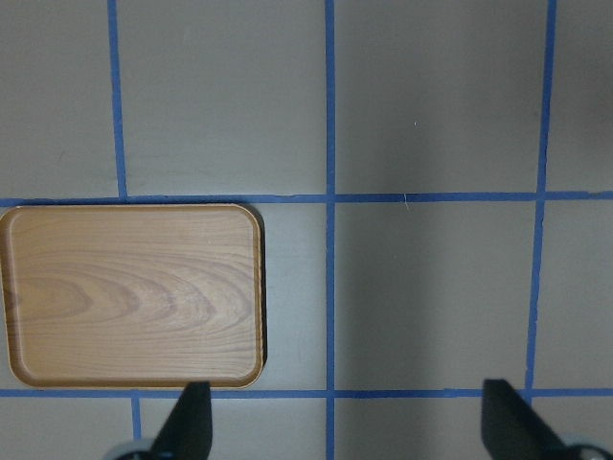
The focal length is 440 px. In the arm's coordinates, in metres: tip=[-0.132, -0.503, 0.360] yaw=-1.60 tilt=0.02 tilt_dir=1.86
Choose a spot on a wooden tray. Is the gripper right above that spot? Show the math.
Wooden tray: at (126, 296)
Going straight down, the gripper lands at: (327, 244)
Error right in the image ≈ -0.240 m
Error up in the image ≈ -0.061 m
Image right, in the arm's axes = (cos(yaw), sin(yaw)) = (cos(-1.60), sin(-1.60)) = (-0.029, -1.000)
Image up, in the arm's axes = (-sin(yaw), cos(yaw)) = (1.000, -0.029)
Move = error right · image right + error up · image up = -0.240 · (-0.029, -1.000) + (-0.061) · (1.000, -0.029) = (-0.054, 0.242) m
New position = tip + move = (-0.132, -0.503) + (-0.054, 0.242) = (-0.186, -0.261) m
Length of the move = √((-0.054)² + 0.242²) = 0.248 m
Lined up (within 0.02 m)? 0.248 ≥ 0.02, so no
